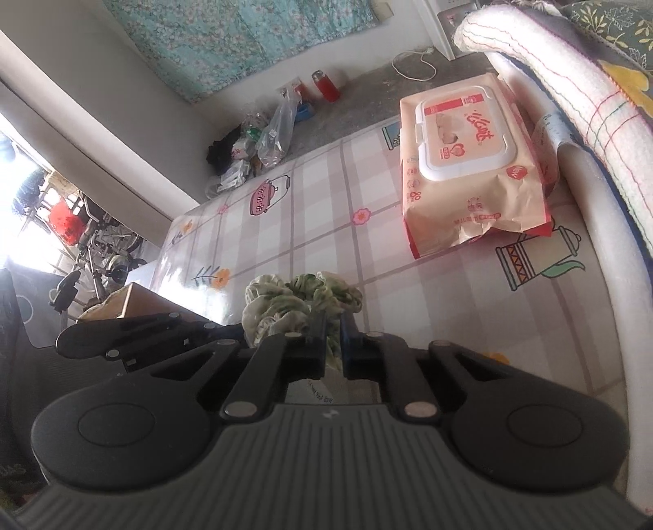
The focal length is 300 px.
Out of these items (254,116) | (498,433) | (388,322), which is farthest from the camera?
(254,116)

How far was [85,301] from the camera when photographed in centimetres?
185.9

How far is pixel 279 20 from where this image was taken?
121.3 centimetres

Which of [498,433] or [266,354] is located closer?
[498,433]

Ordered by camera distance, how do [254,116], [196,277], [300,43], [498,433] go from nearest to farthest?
[498,433] → [196,277] → [300,43] → [254,116]

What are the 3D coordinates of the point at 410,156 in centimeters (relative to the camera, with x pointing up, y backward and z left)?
(7.5, -23.5, -6.5)

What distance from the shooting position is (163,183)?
140.5 cm

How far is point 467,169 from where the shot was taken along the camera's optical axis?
19.2cm

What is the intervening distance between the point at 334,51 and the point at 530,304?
1.629m

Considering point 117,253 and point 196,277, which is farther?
point 117,253

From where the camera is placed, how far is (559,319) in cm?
15.7

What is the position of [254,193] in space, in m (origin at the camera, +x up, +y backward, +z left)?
(0.086, -0.464, 0.120)

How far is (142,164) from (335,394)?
1.550 metres

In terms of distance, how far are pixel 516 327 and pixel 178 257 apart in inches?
21.44

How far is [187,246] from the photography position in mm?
522

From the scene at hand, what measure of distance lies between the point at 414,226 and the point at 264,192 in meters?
0.291

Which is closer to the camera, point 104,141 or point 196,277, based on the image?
point 196,277

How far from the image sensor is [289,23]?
1232 mm

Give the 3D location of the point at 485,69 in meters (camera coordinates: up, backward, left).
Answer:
(0.765, -1.015, -0.665)

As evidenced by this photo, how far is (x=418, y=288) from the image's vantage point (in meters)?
0.233

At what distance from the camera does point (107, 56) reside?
1076 mm

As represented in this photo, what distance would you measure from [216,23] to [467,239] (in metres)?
1.677

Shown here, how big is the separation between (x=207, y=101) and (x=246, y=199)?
4.981 feet
